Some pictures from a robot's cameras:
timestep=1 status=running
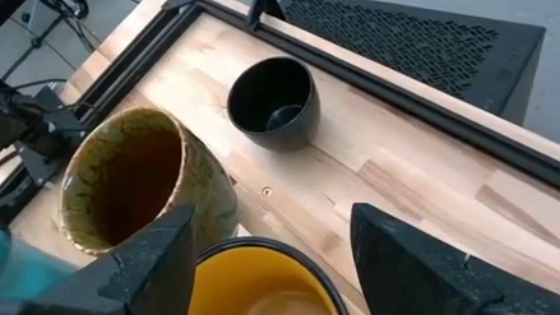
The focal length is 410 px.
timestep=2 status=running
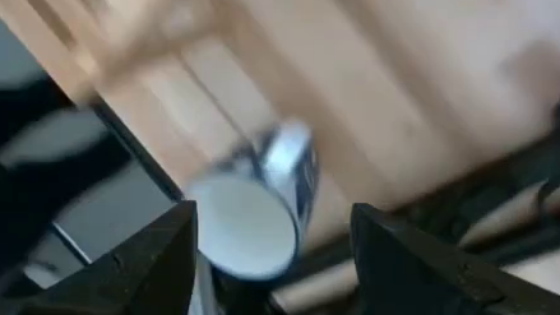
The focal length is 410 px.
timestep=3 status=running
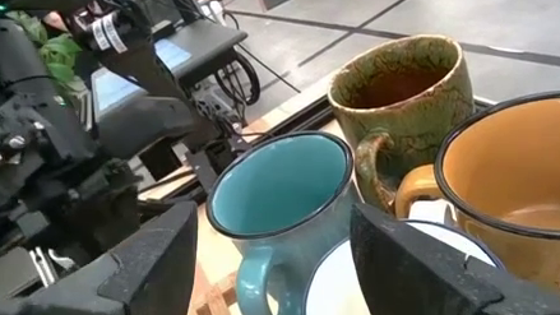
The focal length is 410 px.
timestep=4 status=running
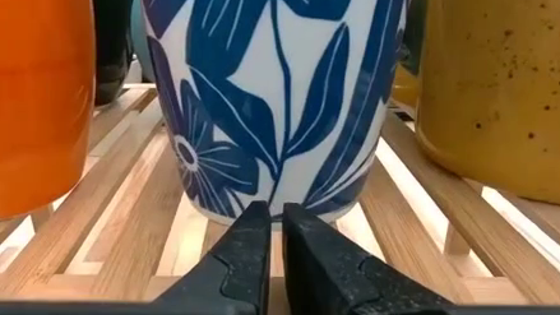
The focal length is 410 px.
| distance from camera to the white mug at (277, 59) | 0.112 m |
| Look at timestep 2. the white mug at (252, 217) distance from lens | 0.261 m |
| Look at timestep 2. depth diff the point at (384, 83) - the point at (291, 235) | 0.060 m |
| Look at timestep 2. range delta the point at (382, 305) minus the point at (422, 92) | -0.220 m |
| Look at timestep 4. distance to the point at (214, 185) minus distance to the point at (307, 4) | 0.030 m |
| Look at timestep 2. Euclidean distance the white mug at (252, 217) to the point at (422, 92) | 0.157 m |
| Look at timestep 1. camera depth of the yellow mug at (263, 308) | 0.273 m |
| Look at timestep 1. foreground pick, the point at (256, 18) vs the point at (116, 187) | The point at (116, 187) |
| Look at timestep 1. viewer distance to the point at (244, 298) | 0.260 m |
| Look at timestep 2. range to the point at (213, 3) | 0.327 m |
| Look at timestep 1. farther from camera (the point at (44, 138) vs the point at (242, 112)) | The point at (44, 138) |
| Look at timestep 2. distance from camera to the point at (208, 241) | 0.274 m |
